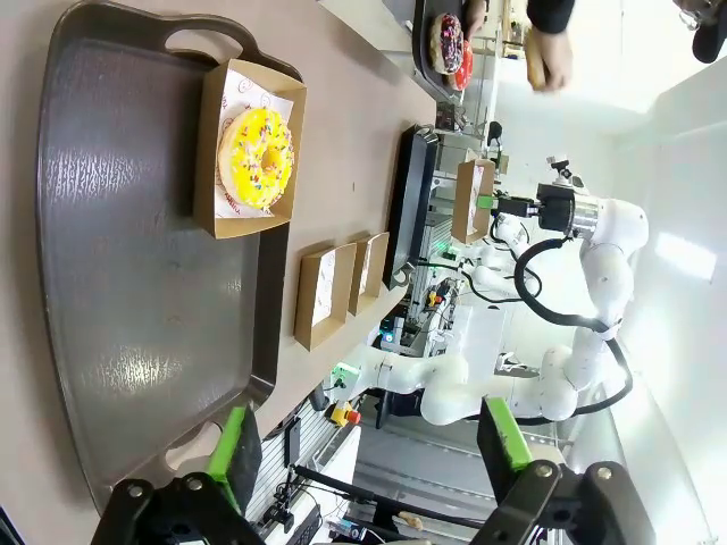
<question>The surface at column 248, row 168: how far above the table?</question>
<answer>~4.1 cm</answer>
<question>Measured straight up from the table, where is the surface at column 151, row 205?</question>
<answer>~0.0 cm</answer>
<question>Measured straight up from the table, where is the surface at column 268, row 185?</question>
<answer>~4.2 cm</answer>
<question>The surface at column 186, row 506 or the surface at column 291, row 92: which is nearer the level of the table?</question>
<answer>The surface at column 291, row 92</answer>
